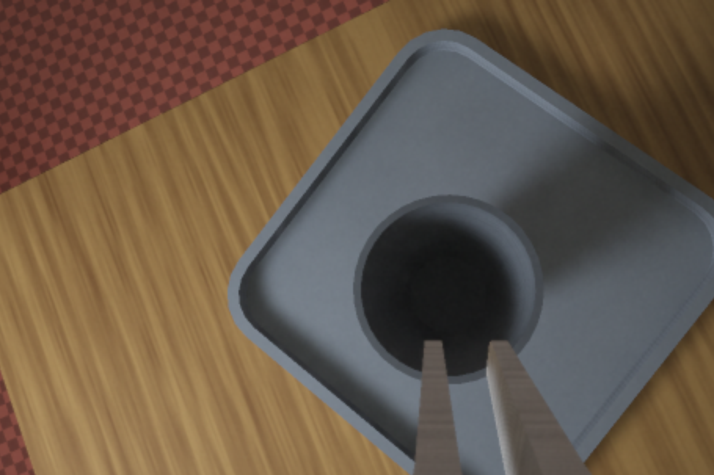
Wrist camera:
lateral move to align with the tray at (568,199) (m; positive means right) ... 0.076
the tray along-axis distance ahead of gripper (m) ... 0.139
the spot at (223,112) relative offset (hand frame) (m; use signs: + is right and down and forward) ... (-0.137, -0.048, 0.192)
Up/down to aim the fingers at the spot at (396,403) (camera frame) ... down
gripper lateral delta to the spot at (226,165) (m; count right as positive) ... -0.134
